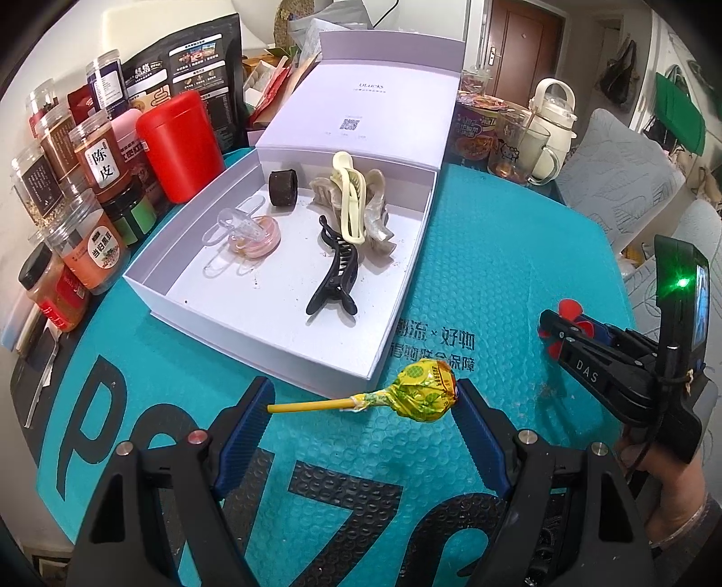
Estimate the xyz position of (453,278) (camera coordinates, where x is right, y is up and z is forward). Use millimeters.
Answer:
(86, 25, 243)

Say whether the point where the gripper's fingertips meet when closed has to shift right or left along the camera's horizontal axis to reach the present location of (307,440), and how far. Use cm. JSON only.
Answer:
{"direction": "left", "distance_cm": 3.4}

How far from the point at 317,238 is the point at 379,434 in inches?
7.39

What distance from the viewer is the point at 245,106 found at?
33.5 centimetres

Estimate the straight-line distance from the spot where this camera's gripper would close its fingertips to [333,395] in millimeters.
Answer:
50

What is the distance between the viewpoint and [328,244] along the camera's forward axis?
260mm

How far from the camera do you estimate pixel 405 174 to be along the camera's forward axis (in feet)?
0.855

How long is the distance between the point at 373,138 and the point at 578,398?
0.326 m

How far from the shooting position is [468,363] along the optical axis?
0.645 feet

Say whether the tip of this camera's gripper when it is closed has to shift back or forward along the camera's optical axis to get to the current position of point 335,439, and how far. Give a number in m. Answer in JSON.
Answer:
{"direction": "forward", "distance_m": 0.036}

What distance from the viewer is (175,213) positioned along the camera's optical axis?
1.022 feet

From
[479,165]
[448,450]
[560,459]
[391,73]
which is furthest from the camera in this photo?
[479,165]

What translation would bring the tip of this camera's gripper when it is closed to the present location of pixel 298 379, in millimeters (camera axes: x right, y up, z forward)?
(-38, -12, 39)

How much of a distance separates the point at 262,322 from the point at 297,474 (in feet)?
0.393

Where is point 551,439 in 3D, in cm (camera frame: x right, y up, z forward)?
(14.9, -10.4, 15.8)

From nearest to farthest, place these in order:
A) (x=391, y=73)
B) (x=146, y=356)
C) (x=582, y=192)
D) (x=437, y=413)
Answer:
(x=437, y=413)
(x=146, y=356)
(x=391, y=73)
(x=582, y=192)

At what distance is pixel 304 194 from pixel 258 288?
0.469ft

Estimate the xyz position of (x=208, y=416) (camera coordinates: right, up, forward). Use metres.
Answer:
(-0.111, -0.081, 0.169)

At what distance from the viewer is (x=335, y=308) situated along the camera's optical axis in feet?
0.725

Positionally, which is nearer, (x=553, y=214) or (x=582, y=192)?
(x=553, y=214)

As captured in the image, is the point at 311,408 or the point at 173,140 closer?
the point at 311,408

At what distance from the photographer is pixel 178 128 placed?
0.240m

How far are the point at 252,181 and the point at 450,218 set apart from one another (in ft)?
0.796

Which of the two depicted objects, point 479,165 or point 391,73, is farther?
point 479,165

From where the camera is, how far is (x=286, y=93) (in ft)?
1.059

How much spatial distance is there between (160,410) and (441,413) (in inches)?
8.15

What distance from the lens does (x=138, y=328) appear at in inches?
8.21
